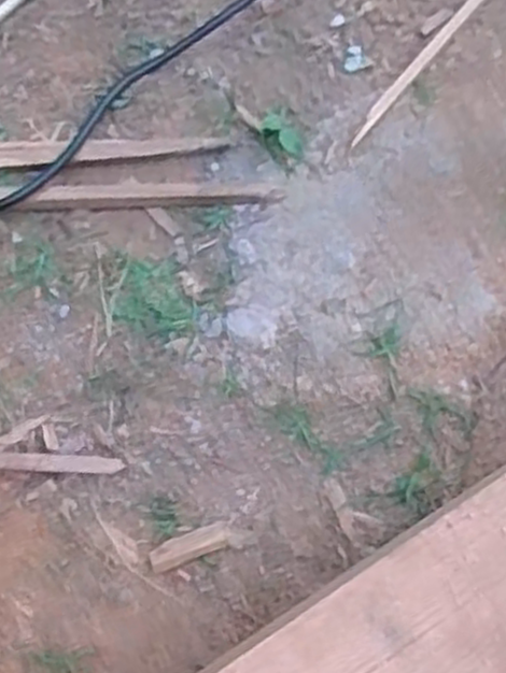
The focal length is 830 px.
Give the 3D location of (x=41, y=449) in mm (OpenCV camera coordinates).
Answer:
(-134, 73, 514)

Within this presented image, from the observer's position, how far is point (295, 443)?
52.7cm

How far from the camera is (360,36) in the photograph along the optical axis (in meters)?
0.657

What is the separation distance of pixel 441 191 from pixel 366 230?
0.063 meters

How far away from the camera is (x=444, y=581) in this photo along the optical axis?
1.373 ft

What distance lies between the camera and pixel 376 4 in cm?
66.6

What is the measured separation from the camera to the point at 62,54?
2.084ft

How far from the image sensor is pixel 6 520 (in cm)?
50.1

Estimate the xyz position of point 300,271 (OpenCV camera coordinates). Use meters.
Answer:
(0.032, -0.041, 0.575)

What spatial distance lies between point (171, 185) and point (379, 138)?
15.2cm

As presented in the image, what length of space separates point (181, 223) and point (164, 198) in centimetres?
2.1

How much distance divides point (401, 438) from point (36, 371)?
0.791 ft

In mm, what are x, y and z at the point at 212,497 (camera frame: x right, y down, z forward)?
(-26, 103, 516)

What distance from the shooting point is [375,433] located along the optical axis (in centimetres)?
53.0

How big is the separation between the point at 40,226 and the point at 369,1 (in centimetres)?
29.9

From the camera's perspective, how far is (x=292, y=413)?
0.532m

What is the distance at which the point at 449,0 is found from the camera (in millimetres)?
670

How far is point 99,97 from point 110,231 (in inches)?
4.11
